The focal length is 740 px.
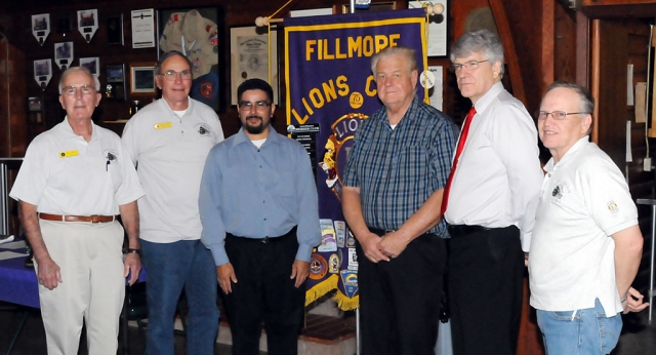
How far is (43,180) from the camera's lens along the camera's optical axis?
332cm

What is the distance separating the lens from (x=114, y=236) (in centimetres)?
345

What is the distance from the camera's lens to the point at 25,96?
6.84 meters

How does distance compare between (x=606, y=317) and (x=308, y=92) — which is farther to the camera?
(x=308, y=92)

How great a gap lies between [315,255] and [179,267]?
2.25 ft

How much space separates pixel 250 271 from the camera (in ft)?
11.3

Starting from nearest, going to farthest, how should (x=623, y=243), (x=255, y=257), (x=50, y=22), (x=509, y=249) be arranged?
(x=623, y=243)
(x=509, y=249)
(x=255, y=257)
(x=50, y=22)

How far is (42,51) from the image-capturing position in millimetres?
6680

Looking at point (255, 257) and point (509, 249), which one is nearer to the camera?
point (509, 249)

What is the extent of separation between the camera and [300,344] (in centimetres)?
458

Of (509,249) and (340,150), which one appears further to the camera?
(340,150)

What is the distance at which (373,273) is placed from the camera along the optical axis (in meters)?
3.24

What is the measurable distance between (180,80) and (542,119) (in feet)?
6.07

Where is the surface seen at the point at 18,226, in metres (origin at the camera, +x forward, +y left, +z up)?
(6.82, 2.83, -0.45)

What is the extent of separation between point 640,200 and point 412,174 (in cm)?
271

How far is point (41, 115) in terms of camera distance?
674cm

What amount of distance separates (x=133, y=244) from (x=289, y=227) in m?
0.76

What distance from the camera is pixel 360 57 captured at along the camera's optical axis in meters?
3.71

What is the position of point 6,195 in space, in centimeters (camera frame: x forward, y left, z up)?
(581, 251, -14)

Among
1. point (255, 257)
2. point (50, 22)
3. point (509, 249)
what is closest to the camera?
point (509, 249)

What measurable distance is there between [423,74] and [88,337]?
201 centimetres

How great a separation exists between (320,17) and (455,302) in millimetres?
1635

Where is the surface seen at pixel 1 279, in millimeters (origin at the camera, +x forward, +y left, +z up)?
(3885, 1704, -532)
